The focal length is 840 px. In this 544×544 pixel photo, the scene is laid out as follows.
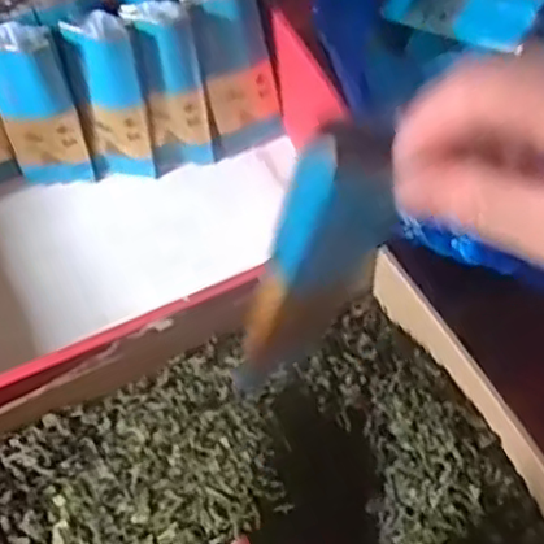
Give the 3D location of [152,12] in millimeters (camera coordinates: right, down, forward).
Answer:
(-86, -189, 649)

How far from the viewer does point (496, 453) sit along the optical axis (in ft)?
1.653

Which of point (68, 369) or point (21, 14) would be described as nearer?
point (68, 369)

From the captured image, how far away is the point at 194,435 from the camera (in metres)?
0.489

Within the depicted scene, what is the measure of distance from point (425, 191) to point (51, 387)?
322mm

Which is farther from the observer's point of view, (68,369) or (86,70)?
(86,70)

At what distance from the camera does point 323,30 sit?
646 mm

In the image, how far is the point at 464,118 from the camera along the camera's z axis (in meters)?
0.264

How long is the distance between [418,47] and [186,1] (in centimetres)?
20.4

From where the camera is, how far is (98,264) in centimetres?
67.3

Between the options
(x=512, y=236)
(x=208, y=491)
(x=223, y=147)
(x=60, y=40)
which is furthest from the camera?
(x=223, y=147)

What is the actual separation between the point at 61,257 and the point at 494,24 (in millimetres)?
392

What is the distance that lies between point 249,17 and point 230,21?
0.049 ft

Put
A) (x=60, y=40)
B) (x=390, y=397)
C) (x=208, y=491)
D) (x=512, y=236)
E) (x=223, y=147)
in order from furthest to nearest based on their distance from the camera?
(x=223, y=147) → (x=60, y=40) → (x=390, y=397) → (x=208, y=491) → (x=512, y=236)

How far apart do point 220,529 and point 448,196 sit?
0.257 meters

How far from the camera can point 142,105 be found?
665 mm

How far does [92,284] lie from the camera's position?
661mm

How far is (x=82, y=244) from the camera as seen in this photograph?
26.85 inches

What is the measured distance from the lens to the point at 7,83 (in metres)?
0.636

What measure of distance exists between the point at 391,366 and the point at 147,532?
182mm

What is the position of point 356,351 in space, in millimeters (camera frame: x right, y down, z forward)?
(55, 51, 537)

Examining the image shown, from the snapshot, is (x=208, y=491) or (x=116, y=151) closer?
(x=208, y=491)

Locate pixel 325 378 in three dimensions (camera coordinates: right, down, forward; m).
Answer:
(0.033, 0.067, 0.518)
